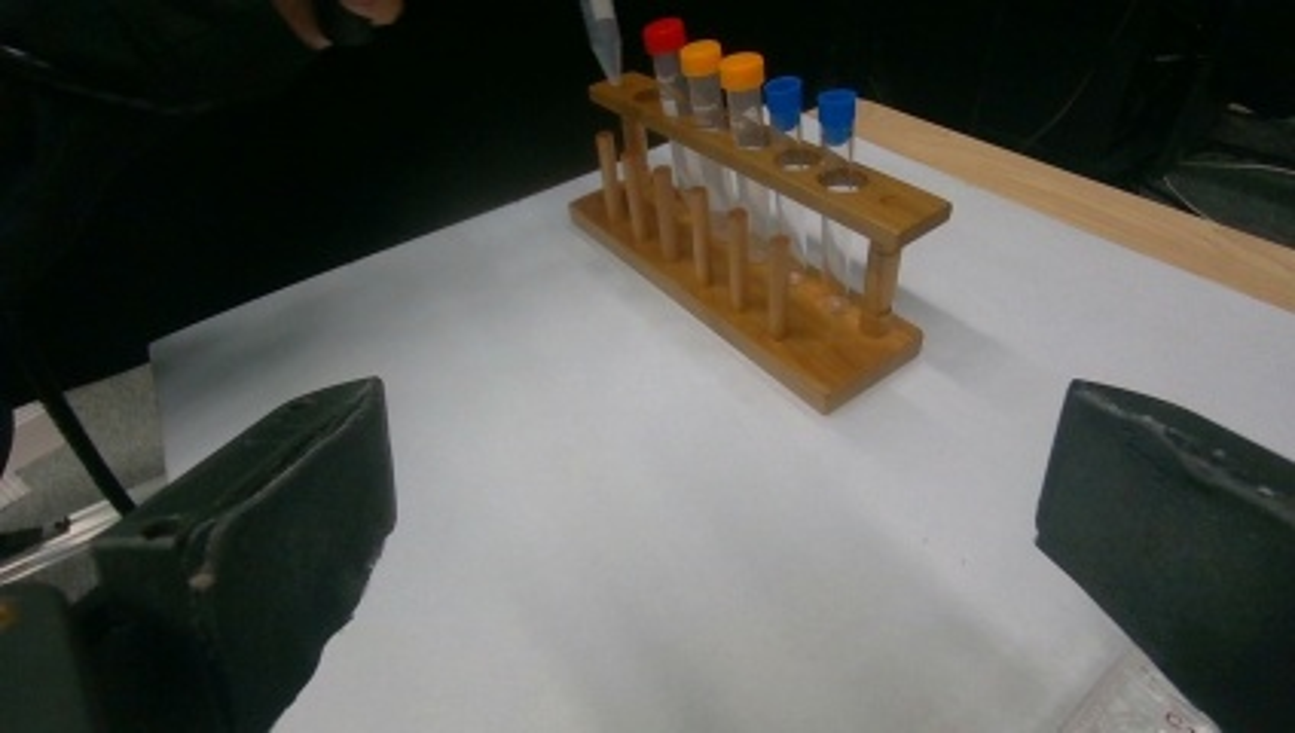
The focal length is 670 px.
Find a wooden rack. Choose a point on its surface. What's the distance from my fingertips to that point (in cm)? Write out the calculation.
Where the fingertips would meet: at (699, 404), depth: about 11.2 cm
Wooden rack: at (829, 349), depth: about 32.1 cm
Forward = object depth - fingertip depth = 32.1 - 11.2 = 20.9 cm
Right of the fingertips: about 7.9 cm
Down from the fingertips: about -1.4 cm
Distance = sqrt(forward^2 + right^2 + down^2) = sqrt(20.9^2 + 7.9^2 + (-1.4)^2) = 22.4 cm
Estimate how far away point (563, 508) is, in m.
0.29
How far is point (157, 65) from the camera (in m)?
0.28
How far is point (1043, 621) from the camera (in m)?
0.23
